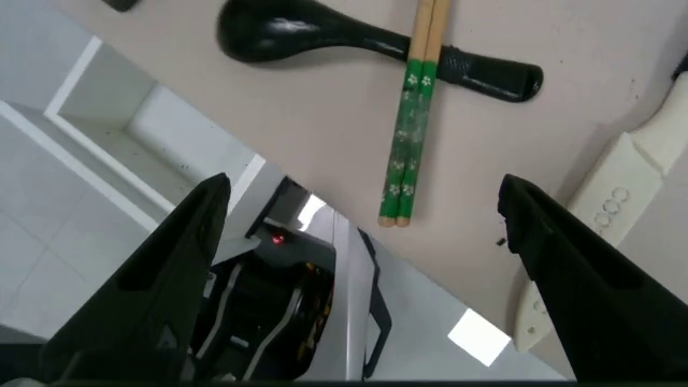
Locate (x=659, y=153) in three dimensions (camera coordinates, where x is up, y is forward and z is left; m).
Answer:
(0.020, 0.161, -0.150)

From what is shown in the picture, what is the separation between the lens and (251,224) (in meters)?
0.594

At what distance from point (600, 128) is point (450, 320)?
77.9 centimetres

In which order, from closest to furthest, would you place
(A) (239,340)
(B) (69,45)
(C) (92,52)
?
(C) (92,52) < (A) (239,340) < (B) (69,45)

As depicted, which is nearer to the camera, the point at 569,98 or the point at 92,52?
the point at 569,98

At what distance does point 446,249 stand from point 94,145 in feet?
1.778

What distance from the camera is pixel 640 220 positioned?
17.0 cm

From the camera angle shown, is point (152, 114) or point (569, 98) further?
point (152, 114)

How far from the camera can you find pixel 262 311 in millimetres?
801

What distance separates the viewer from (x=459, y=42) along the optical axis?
0.178m

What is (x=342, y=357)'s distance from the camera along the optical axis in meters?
0.743

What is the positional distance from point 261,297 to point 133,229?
538mm

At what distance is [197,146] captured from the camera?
62.8cm

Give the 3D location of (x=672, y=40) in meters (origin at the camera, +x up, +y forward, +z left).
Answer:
(0.077, 0.169, -0.164)

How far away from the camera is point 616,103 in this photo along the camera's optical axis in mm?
171

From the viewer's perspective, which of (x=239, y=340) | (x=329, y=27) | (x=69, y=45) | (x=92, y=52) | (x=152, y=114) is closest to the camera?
(x=329, y=27)

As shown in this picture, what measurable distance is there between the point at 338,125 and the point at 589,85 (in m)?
0.129

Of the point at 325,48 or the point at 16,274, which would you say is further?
the point at 16,274

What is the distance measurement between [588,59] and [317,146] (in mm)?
144

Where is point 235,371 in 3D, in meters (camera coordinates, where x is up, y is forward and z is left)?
(-0.400, 0.790, 0.236)

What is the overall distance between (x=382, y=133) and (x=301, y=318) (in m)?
0.724

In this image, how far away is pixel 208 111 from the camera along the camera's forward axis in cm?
19.1

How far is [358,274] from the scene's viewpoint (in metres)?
0.743
